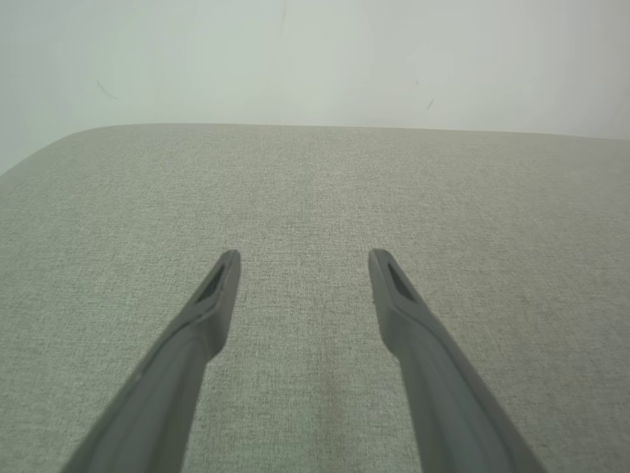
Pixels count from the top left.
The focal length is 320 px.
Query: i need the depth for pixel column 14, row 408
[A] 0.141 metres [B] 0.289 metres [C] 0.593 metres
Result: A
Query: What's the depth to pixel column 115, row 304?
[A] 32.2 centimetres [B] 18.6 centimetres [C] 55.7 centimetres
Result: B
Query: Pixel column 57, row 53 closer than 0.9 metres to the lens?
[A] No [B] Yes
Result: B
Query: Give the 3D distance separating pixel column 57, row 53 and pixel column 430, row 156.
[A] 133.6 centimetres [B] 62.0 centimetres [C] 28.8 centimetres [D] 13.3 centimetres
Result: B
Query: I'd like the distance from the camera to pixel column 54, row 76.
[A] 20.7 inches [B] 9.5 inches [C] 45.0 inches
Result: A
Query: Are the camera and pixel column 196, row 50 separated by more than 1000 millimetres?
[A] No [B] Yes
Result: A
